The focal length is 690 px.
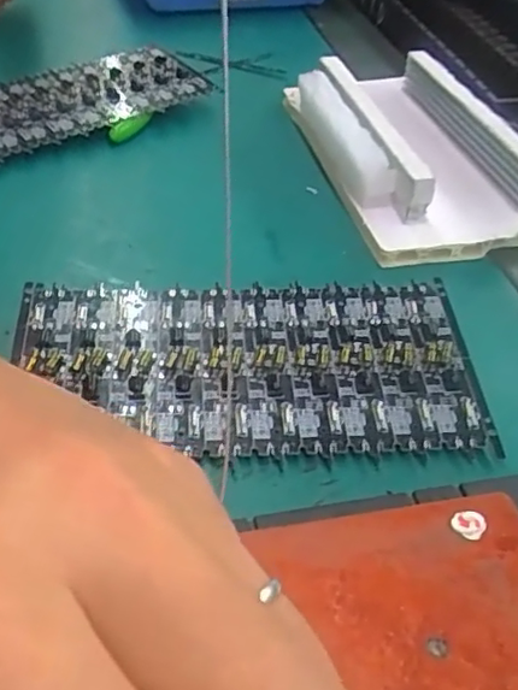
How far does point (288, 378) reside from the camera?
247 millimetres

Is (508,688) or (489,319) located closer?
(508,688)

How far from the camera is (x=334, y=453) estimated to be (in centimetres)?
23.0

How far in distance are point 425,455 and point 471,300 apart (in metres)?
0.091

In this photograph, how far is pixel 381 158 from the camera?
0.322 meters

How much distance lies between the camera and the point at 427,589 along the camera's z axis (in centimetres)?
16.1

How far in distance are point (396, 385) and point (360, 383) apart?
0.013 metres

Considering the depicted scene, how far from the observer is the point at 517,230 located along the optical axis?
319mm

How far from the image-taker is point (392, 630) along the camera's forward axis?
154 mm

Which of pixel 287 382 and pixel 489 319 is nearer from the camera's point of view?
pixel 287 382

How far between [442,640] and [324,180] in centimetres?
25.2

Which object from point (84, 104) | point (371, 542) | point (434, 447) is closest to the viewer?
point (371, 542)

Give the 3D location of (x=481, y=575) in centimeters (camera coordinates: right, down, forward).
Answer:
(5.2, 5.4, 16.5)

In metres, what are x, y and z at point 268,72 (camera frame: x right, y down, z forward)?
(0.006, -0.185, 0.462)

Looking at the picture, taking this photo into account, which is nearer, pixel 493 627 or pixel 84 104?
pixel 493 627

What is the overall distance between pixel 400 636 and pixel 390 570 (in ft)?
0.052

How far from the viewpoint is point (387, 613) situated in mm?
157

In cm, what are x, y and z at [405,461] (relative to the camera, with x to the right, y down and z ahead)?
(4.8, 3.8, 22.9)

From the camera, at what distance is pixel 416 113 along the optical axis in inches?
15.46

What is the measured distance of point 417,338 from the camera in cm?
26.0

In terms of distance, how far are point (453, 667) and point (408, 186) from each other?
217 millimetres

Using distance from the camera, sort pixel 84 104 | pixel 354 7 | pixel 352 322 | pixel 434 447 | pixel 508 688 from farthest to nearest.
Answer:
1. pixel 354 7
2. pixel 84 104
3. pixel 352 322
4. pixel 434 447
5. pixel 508 688

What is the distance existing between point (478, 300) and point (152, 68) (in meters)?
0.253
